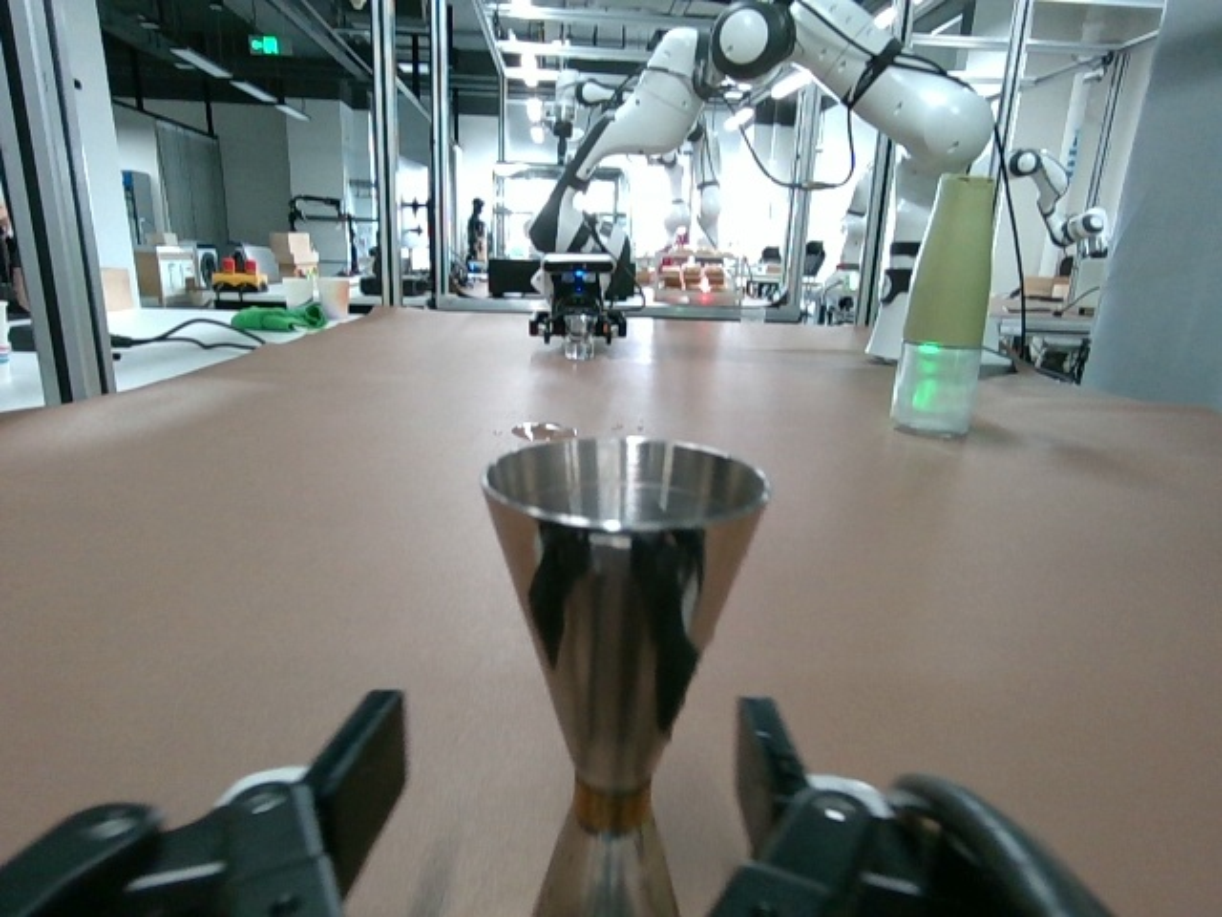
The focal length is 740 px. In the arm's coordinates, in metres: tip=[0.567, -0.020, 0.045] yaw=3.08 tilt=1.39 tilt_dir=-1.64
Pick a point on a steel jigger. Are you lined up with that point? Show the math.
Steel jigger: pixel (625, 633)
Where the gripper would land if lowered vertically: (570, 746)
Gap right in the picture ≈ 0.010 m
Gap up in the picture ≈ -0.038 m (measured parallel to the ground, though from here the point appears above the landing spot)
Picture right, in the arm's axes = (cos(yaw), sin(yaw)) = (cos(3.08), sin(3.08)) = (-0.998, 0.062)
Picture up, in the arm's axes = (-sin(yaw), cos(yaw)) = (-0.062, -0.998)
Move = gap right × picture right + gap up × picture up = 0.010 × (-0.998, 0.062) + (-0.038) × (-0.062, -0.998) = (-0.008, 0.039) m
New position = tip + move = (0.567, -0.020) + (-0.008, 0.039) = (0.559, 0.019) m
Distance to move = √((-0.008)² + 0.039²) = 0.040 m
Lined up (within 0.02 m)? 0.040 ≥ 0.02, so no
